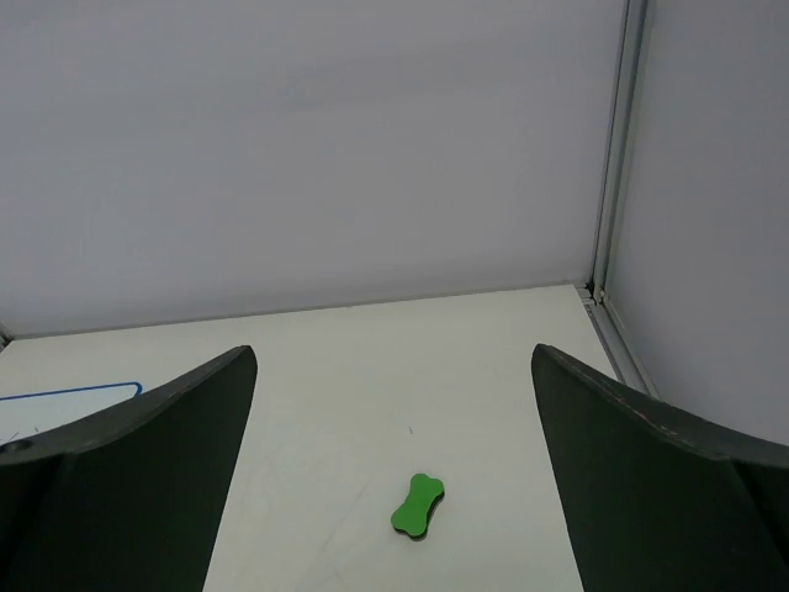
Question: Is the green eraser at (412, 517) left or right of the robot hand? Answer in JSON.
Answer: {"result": "right"}

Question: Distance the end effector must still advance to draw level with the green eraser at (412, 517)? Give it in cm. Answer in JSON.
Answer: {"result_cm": 7.4}

